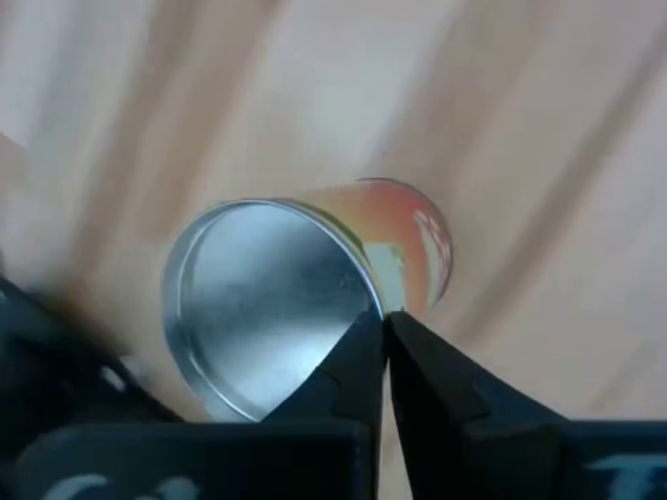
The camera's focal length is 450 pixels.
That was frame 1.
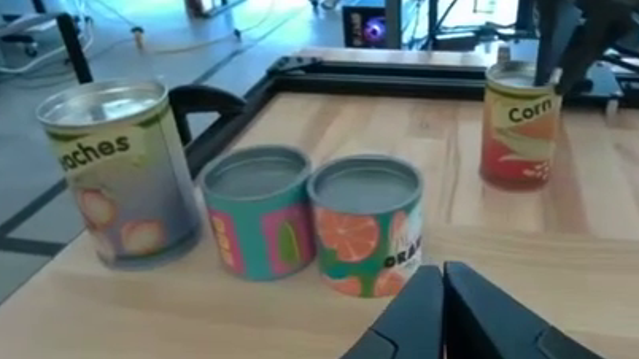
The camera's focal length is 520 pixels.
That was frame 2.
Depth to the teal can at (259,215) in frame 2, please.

28.4 cm

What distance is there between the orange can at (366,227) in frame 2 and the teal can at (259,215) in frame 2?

6.0 cm

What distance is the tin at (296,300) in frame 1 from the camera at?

13.5 cm

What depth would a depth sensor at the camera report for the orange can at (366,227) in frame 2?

26.3 cm

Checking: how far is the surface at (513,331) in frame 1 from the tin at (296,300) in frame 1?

15.9 cm

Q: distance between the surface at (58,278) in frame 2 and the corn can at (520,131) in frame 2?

35.0 cm

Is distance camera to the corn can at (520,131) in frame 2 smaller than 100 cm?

Yes

